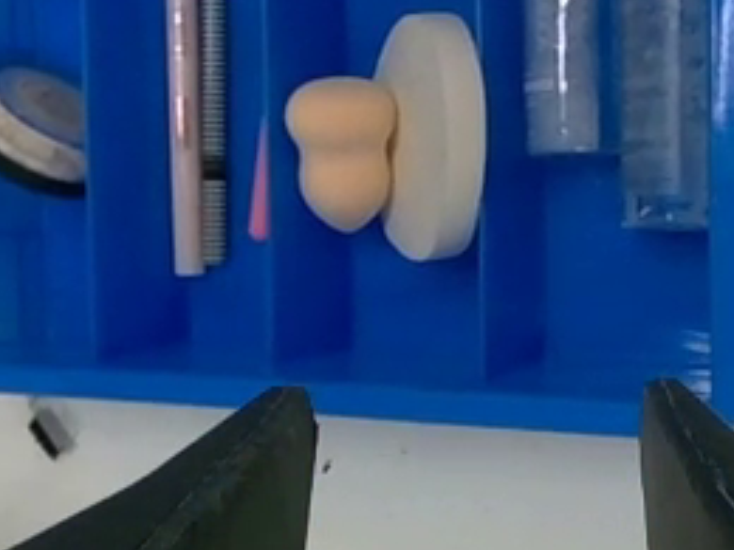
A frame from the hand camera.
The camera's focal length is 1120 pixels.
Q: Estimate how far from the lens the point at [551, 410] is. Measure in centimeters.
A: 32.9 cm
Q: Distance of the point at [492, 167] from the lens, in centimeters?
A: 36.8 cm
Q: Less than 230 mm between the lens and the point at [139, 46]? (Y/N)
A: N
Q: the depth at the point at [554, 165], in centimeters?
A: 40.7 cm
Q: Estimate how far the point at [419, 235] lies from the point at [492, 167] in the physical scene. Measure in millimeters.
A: 38 mm
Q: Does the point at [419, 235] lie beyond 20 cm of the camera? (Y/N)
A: Y
